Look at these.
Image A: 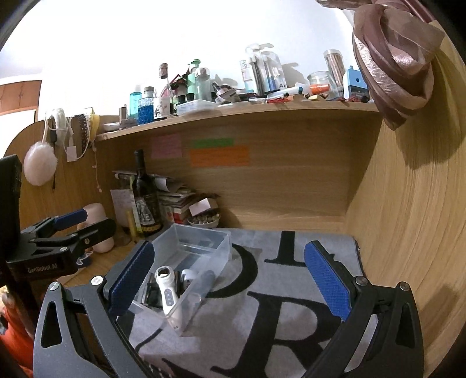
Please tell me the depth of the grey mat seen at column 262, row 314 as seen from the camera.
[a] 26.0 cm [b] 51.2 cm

a

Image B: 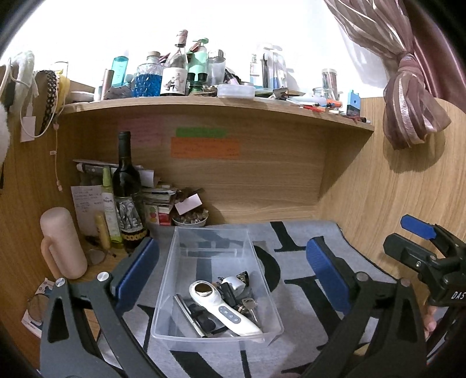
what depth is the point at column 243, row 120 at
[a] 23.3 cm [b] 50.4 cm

b

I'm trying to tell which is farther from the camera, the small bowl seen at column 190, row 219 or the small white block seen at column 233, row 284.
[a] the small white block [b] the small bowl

b

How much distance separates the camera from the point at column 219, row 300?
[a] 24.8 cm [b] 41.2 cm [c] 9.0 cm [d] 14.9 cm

a

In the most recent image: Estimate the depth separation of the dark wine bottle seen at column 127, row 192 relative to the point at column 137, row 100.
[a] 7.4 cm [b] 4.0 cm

a

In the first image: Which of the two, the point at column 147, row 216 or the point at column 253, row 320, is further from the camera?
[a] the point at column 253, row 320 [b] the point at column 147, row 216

b

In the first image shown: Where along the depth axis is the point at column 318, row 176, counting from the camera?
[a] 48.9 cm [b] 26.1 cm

a

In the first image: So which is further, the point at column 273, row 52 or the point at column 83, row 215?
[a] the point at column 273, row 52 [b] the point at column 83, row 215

a

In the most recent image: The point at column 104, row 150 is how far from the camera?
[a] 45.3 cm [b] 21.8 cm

a

